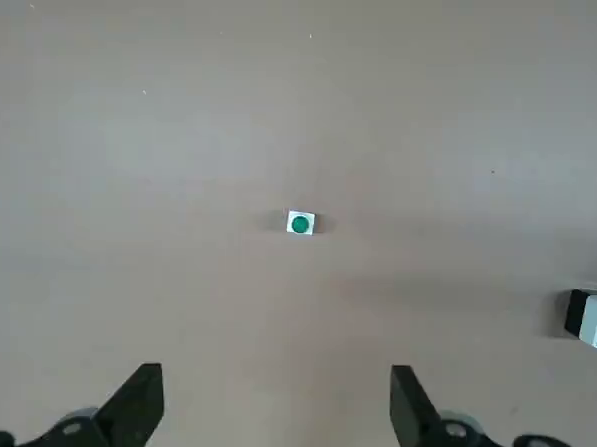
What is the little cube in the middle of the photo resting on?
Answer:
A plain greyish-beige surface
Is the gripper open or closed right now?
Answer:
The gripper is open, with its two black fingers spread wide apart.
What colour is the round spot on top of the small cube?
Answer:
Green
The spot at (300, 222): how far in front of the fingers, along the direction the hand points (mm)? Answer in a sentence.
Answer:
The remaining forward travel before the fingers are even with the spot at (300, 222) is 388 mm.
